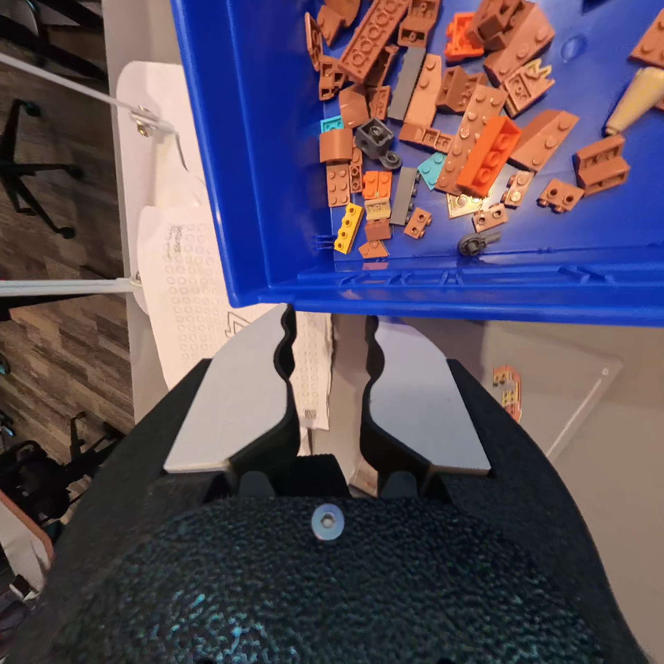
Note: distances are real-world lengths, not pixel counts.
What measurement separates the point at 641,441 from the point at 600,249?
4.78 inches

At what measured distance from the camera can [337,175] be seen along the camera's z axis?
181 mm

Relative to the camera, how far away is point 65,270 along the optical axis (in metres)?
1.852

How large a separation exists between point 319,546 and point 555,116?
0.195 meters

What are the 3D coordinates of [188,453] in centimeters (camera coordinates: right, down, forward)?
(-3.3, 2.8, 6.3)

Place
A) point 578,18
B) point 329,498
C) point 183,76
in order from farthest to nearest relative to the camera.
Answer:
1. point 183,76
2. point 578,18
3. point 329,498

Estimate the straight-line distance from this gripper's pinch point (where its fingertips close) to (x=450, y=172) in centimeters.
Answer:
10.3

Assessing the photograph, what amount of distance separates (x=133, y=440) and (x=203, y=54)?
5.65 inches

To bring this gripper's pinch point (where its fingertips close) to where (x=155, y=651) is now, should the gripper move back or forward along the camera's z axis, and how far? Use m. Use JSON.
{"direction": "back", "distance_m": 0.106}

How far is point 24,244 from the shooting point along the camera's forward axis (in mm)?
1964

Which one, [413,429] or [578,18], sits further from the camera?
[578,18]

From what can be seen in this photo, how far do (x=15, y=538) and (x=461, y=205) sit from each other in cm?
295.2

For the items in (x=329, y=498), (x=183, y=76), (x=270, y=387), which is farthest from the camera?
(x=183, y=76)

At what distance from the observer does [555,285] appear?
102mm

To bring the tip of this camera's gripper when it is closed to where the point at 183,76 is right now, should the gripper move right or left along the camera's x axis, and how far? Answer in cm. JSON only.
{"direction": "left", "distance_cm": 11.4}

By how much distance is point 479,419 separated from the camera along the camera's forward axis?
0.072 m

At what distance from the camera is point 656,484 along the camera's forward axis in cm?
17.3

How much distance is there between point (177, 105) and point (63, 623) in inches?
11.84

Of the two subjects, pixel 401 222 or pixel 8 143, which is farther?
pixel 8 143

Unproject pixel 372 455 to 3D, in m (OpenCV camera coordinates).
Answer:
(0.011, 0.033, 0.074)

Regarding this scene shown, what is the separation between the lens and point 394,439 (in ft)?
0.219

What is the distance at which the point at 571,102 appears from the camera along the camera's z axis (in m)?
0.134

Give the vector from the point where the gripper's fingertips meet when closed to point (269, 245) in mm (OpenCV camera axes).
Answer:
(-32, -35, 5)

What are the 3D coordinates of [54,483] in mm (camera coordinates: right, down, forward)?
(-1846, 1012, 1855)

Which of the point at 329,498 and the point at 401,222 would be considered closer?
the point at 329,498

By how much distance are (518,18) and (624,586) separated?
354 mm

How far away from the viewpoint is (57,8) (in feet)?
3.621
